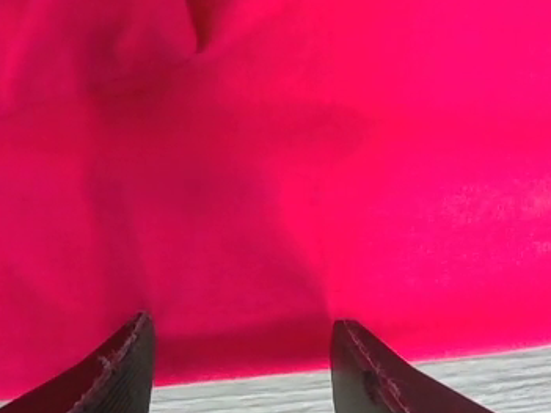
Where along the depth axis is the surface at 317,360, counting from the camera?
About 16.1 cm
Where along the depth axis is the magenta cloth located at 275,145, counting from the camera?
About 13.8 cm
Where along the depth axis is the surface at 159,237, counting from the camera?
About 13.9 cm
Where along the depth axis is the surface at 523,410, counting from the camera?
About 19.8 cm
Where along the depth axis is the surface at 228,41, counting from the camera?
About 12.6 cm
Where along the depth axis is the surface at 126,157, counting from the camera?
About 13.1 cm
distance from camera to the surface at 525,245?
About 16.3 cm
